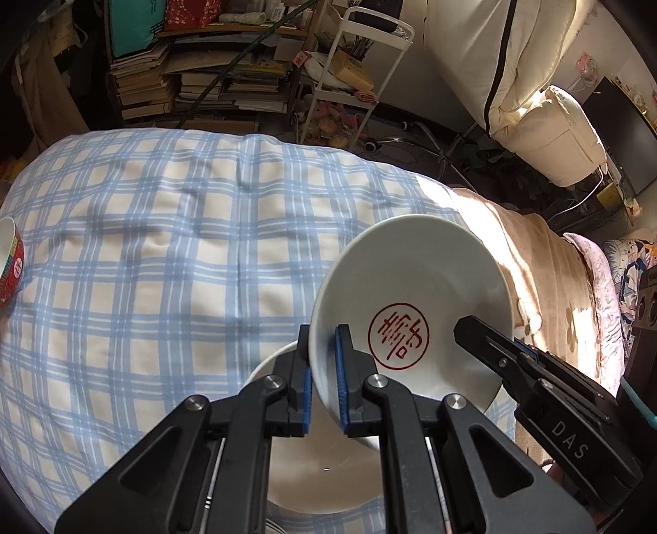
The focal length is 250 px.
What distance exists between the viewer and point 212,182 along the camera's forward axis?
23.8cm

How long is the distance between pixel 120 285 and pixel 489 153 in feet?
3.067

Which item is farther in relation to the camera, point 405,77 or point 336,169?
point 405,77

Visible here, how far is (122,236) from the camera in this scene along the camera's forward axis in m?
0.186

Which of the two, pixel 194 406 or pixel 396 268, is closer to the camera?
pixel 194 406

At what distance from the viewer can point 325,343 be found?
10.1cm

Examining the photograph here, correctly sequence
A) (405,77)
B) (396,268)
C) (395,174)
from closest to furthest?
(396,268) → (395,174) → (405,77)

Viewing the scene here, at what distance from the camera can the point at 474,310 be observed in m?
0.131

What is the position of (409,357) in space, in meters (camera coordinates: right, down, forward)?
(0.051, 0.054, 0.140)

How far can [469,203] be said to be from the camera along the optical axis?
1.241ft

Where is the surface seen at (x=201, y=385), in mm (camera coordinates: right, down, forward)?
(-99, 95, 169)

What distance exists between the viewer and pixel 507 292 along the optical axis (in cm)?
11.5

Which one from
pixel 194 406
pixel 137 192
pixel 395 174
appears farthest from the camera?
pixel 395 174

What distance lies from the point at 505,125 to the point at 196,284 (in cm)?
72.5

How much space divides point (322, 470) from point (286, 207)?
246mm

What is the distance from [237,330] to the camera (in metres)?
0.191

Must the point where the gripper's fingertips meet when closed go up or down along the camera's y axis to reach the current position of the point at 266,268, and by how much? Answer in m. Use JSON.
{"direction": "up", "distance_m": 0.034}

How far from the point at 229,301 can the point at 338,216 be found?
142 millimetres

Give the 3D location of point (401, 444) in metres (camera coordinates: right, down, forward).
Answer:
(0.019, 0.044, 0.050)

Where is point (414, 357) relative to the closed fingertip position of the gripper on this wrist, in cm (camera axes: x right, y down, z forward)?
(5.4, 2.0, 1.0)

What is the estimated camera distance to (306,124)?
0.692 meters

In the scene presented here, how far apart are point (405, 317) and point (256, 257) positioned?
5.54 inches

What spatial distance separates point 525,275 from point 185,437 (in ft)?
1.595

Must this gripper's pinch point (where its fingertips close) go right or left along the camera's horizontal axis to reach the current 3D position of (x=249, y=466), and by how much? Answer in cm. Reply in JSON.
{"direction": "left", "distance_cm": 1.7}

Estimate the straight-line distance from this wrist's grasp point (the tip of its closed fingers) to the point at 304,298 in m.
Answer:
0.087

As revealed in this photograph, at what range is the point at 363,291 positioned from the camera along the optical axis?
132mm

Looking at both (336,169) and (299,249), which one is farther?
(336,169)
